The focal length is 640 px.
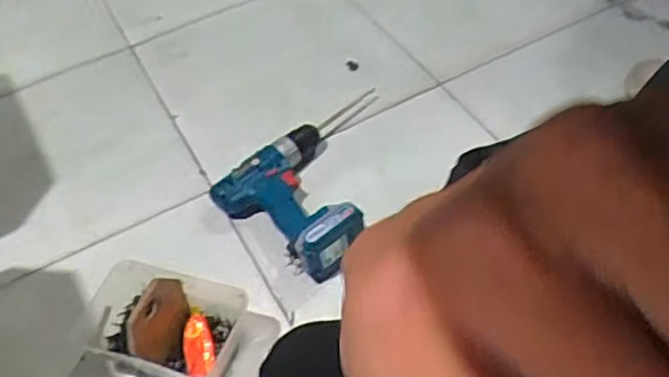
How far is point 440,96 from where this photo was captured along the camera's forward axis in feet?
3.383

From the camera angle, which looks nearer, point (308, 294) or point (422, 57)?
point (308, 294)

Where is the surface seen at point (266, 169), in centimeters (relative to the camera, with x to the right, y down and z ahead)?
(-9.5, -2.6, 90.2)

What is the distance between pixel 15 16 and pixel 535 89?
960 millimetres

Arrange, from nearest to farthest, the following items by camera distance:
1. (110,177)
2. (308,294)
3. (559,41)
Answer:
1. (308,294)
2. (110,177)
3. (559,41)

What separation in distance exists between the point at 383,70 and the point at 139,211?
1.467 ft

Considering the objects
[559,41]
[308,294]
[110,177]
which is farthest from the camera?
[559,41]

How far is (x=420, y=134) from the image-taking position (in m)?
1.013

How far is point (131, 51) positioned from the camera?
117.3 centimetres

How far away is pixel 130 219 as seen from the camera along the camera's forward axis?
93.7cm

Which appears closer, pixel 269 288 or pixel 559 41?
pixel 269 288

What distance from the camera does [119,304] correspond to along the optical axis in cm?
77.1

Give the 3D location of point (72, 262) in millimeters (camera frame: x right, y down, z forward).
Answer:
(-355, 100, 871)

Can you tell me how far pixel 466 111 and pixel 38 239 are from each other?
0.669 meters

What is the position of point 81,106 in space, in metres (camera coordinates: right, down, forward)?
(-0.423, -0.136, 1.074)

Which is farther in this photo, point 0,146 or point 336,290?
point 0,146

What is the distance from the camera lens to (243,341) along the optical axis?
0.770m

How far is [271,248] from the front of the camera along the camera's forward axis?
0.843m

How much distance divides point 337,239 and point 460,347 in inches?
27.67

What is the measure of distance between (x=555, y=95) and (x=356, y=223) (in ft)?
1.618

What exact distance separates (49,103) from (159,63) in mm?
207

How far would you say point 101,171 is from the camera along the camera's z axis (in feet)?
3.176

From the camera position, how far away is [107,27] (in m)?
1.203
